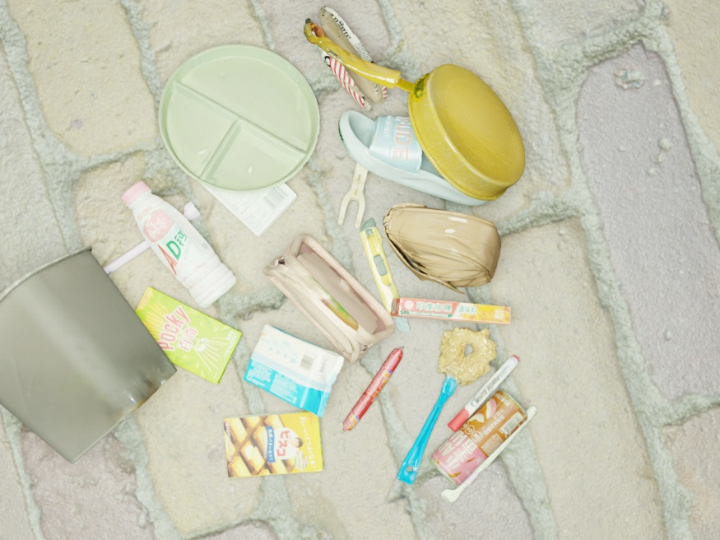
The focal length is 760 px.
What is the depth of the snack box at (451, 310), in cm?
106.9
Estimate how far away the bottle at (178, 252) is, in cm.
107.7
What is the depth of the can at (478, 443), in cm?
107.8
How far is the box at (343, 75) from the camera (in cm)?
109.5
